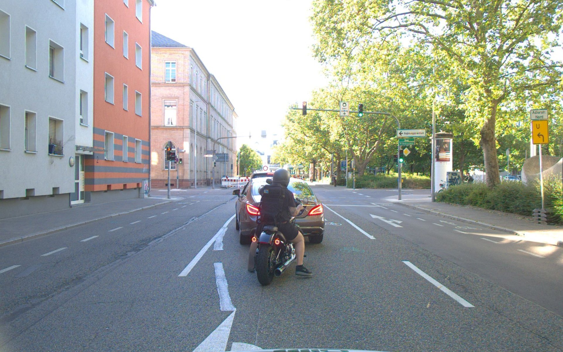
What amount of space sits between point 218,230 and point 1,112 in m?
7.97

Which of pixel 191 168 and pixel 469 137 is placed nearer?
pixel 469 137

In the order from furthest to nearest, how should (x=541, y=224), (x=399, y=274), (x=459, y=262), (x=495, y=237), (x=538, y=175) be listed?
(x=538, y=175) → (x=541, y=224) → (x=495, y=237) → (x=459, y=262) → (x=399, y=274)

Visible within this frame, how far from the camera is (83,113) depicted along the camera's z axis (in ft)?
69.7

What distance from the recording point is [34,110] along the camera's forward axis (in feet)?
53.7

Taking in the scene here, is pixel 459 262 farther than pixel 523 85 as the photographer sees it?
No

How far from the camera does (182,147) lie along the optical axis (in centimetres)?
4815

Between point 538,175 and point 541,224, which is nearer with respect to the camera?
point 541,224

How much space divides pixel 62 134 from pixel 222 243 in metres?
11.4

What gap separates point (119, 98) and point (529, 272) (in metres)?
22.4

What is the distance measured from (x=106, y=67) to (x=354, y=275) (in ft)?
65.3

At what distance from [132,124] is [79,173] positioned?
22.8ft

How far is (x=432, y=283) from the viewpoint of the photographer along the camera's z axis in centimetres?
676

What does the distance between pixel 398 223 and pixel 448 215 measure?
4.54 meters

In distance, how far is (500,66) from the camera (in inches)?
851

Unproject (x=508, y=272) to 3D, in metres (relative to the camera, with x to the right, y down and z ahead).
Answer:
(3.63, 1.55, 7.75)

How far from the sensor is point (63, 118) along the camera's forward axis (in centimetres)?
1862

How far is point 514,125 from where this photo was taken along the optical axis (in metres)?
26.5

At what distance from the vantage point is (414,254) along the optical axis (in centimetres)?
929

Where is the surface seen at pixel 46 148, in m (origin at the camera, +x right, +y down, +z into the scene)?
(-8.72, -0.85, 17.24)

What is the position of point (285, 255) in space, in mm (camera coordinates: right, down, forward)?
(-7, 1055, 6327)

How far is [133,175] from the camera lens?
27.7 meters

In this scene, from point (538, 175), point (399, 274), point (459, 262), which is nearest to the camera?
point (399, 274)
